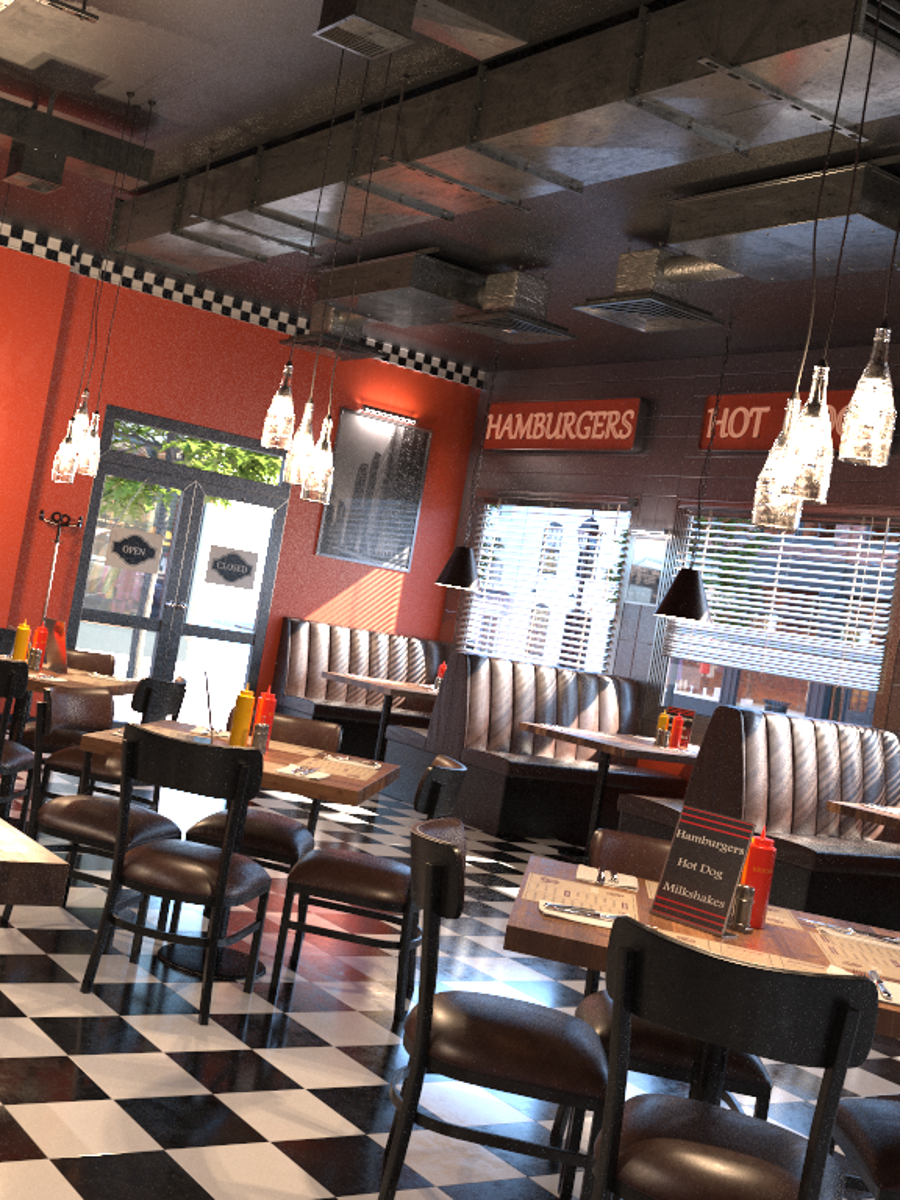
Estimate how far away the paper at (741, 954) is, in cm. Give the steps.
Edges: (658, 928), (819, 973)
Actual size ≈ 34.7 cm
Size in pixels = √((819 - 658)² + (973 - 928)²) = 167 px
Focal length ≈ 1380 px
Depth = focal length × actual size / size in pixels = 1380 × 34.7 / 167 = 286.7 cm
